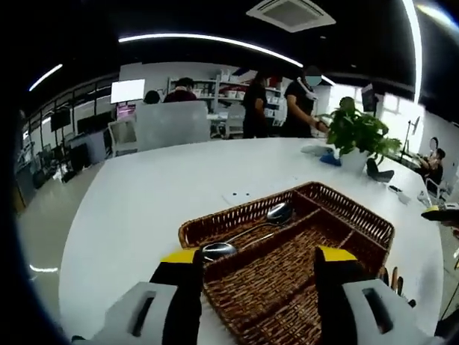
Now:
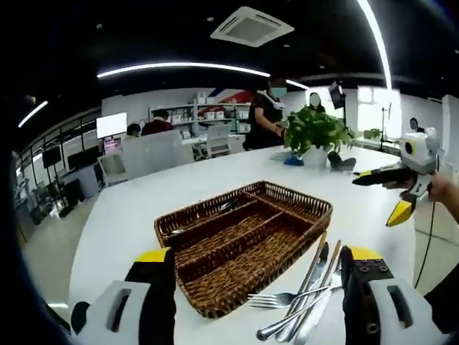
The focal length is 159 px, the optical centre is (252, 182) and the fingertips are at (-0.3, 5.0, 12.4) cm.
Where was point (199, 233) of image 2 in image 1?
[250, 254]
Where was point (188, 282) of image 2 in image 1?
[244, 329]
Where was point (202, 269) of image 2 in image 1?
[261, 310]
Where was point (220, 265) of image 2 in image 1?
[286, 303]
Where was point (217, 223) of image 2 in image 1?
[274, 239]
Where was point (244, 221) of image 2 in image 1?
[301, 235]
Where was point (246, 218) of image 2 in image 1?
[303, 231]
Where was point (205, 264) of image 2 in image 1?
[265, 302]
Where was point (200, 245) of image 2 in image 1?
[250, 270]
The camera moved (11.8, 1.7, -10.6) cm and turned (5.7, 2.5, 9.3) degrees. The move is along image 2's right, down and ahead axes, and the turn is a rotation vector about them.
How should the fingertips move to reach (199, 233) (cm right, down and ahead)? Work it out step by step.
In image 1: (250, 254)
Lens distortion: too large to triangulate
Depth: about 30.2 cm
Right of the camera: about -11.0 cm
Down from the camera: about 10.5 cm
From the fingertips = (right, down, depth) - fingertips = (-11.0, 10.5, 30.2) - (-0.3, 5.0, 12.4) = (-10.7, 5.5, 17.8) cm
Would closing now pinch that exact spot? no
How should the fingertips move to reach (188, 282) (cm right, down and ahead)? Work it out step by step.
In image 1: (244, 329)
Lens distortion: too large to triangulate
Depth: about 20.6 cm
Right of the camera: about -10.6 cm
Down from the camera: about 16.3 cm
From the fingertips = (right, down, depth) - fingertips = (-10.6, 16.3, 20.6) - (-0.3, 5.0, 12.4) = (-10.3, 11.3, 8.2) cm
Would closing now pinch that exact spot? no
